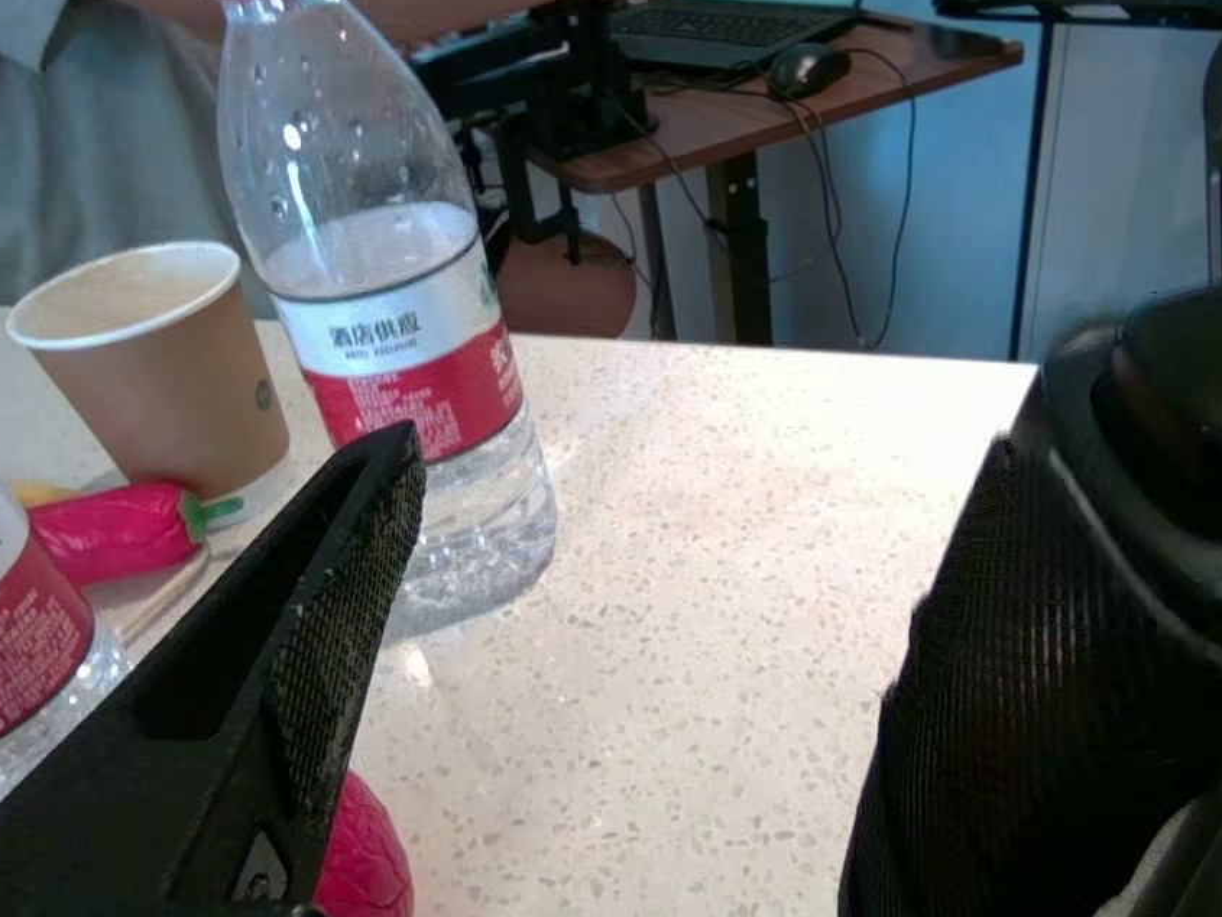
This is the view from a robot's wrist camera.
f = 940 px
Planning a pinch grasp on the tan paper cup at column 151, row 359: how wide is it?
7.2 cm
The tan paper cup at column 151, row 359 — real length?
11.0 cm
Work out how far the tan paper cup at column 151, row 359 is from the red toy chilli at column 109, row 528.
6.4 cm
